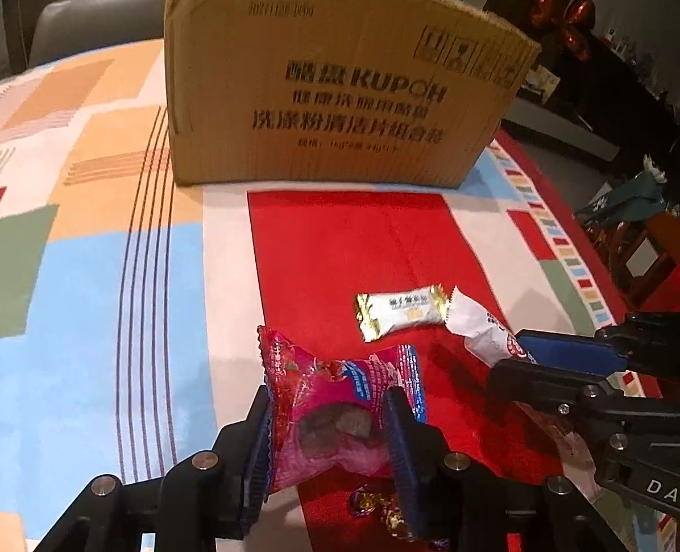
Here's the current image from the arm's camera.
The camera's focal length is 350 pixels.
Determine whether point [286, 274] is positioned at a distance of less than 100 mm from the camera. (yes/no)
No.
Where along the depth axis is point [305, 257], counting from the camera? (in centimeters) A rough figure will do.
Roughly 21 cm.
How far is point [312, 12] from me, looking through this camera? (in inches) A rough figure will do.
Roughly 6 in.
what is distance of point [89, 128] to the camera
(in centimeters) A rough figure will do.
Roughly 25 cm.
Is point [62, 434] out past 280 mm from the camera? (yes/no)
No.
